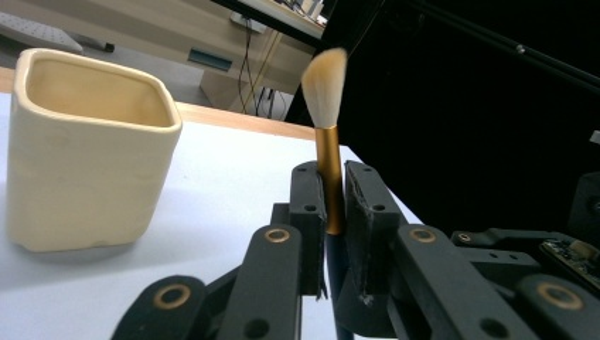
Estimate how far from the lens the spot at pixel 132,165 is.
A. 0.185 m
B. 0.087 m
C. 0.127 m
A
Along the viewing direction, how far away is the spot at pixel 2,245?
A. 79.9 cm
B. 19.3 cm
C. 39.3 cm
B
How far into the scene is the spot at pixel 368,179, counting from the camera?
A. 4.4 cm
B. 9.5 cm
B
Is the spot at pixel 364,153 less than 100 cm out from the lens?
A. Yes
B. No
B
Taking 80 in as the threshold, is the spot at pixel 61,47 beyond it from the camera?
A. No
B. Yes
A
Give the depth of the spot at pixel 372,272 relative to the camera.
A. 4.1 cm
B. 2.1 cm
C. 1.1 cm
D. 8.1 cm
D
